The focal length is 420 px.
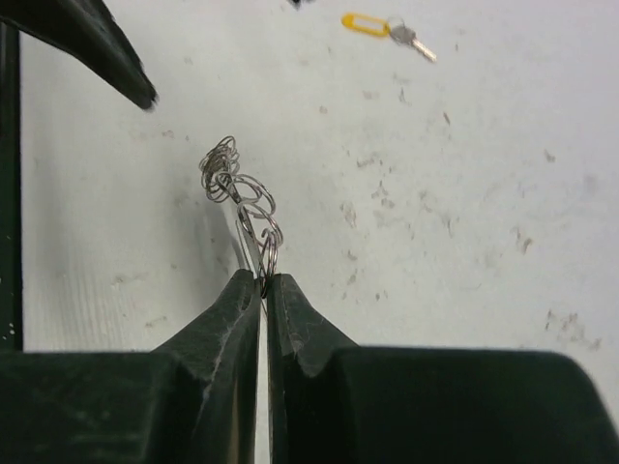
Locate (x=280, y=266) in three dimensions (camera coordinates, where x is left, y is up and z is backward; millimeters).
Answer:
(20, -23, -287)

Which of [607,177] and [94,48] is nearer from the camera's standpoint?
[94,48]

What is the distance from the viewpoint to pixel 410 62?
0.405 meters

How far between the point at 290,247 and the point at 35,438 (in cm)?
26.5

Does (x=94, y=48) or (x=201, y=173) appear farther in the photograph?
(x=201, y=173)

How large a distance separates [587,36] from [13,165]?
1.853 feet

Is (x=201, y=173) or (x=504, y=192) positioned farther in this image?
(x=504, y=192)

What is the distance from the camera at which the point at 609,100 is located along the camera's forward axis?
42.5 centimetres

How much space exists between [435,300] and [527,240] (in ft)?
0.313

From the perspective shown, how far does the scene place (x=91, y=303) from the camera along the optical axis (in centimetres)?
25.2

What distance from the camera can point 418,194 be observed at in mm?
334

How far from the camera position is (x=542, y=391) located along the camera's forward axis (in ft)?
0.112

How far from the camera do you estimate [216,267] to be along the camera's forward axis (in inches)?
10.92

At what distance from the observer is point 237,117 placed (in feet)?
1.117

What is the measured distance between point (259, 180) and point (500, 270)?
7.37 inches

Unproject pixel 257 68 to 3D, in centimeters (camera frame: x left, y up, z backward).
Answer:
(4.6, 14.6, -37.0)

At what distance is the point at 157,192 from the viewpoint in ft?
0.970

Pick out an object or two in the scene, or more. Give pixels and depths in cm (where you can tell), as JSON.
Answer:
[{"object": "yellow-tagged key", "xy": [378, 24], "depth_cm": 42.5}, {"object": "chain", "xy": [236, 186]}]
